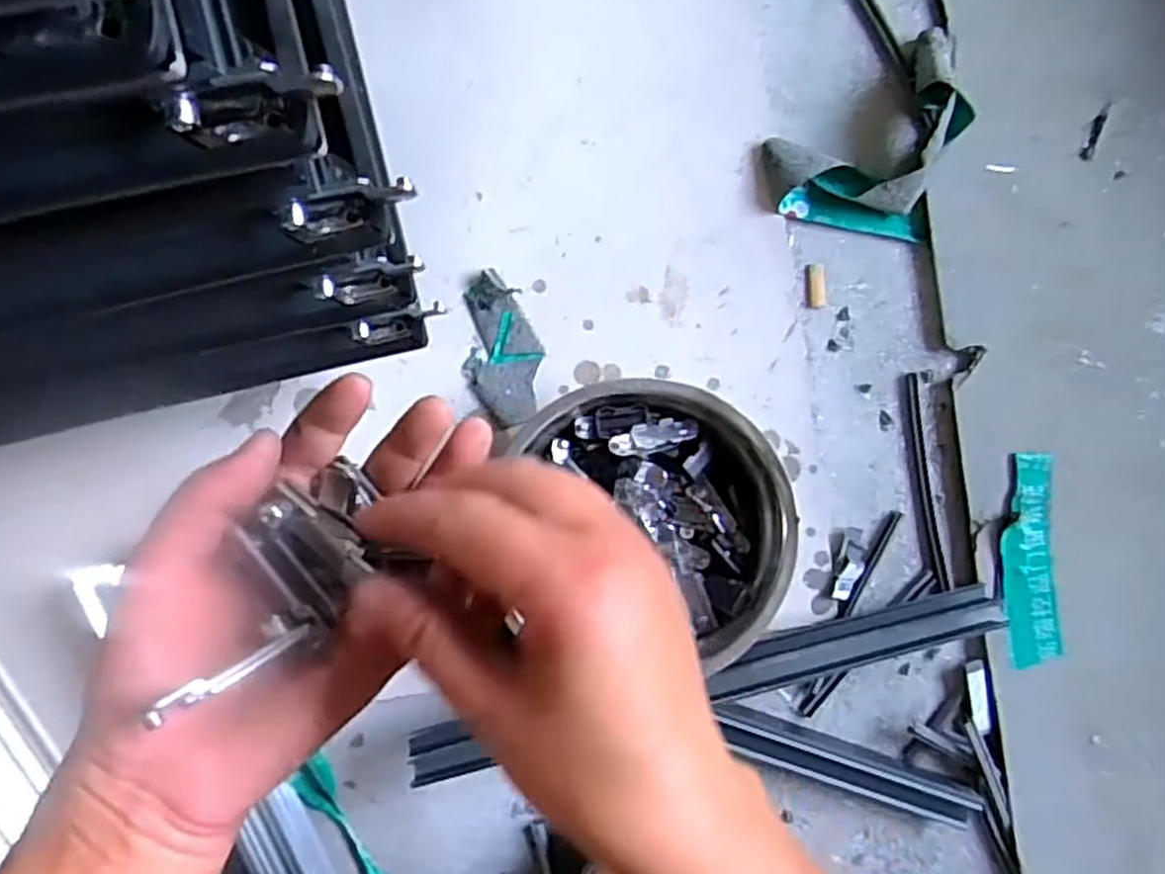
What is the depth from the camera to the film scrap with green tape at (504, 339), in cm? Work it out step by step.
Edges: (466, 281), (532, 415)
True span across the line of sight ≈ 9.6 cm
Span in pixels = √((532 - 466)² + (415 - 281)²) = 149 px
Focal length ≈ 790 px
Distance from the camera = focal length × true span / span in pixels = 790 × 9.6 / 149 = 50.9 cm
